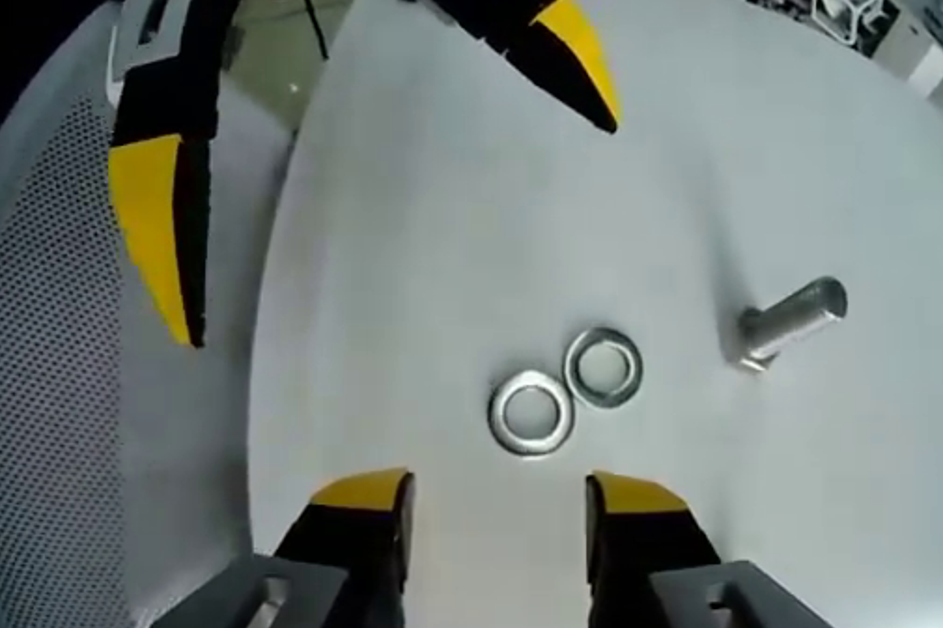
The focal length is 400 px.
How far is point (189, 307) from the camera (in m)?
0.073
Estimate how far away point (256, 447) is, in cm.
15.2
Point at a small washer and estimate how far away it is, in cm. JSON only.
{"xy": [534, 380], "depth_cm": 16.0}
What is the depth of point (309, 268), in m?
0.182
